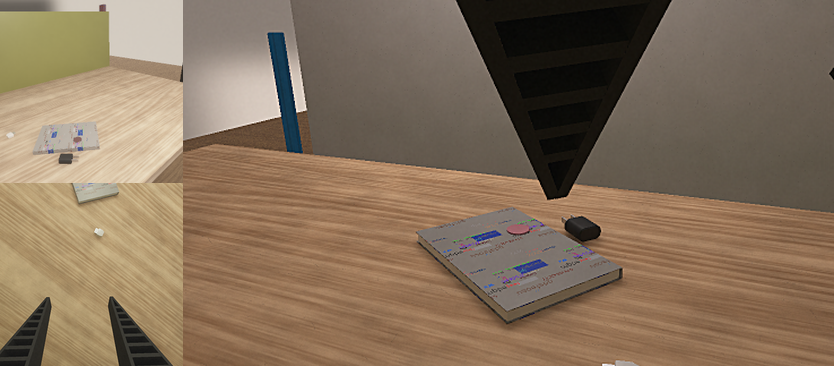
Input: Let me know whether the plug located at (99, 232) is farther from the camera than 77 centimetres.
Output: no
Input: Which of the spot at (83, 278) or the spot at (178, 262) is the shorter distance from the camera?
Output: the spot at (83, 278)
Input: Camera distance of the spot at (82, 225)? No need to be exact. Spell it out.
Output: thirty-seven centimetres
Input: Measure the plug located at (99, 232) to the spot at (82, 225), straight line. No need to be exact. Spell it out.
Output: five centimetres
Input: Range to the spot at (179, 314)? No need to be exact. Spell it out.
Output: forty-one centimetres
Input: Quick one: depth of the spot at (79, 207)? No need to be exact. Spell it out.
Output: thirty-seven centimetres
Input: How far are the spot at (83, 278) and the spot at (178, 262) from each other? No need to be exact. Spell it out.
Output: thirty-one centimetres
